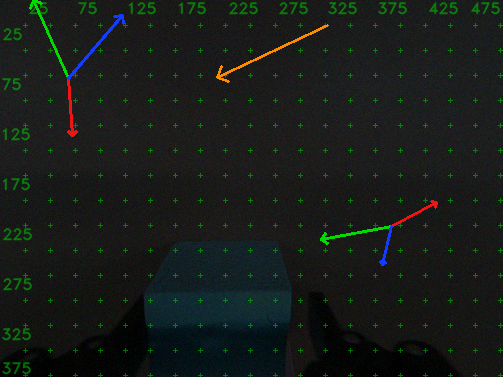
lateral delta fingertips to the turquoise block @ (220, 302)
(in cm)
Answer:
Left 0.2 centimetres
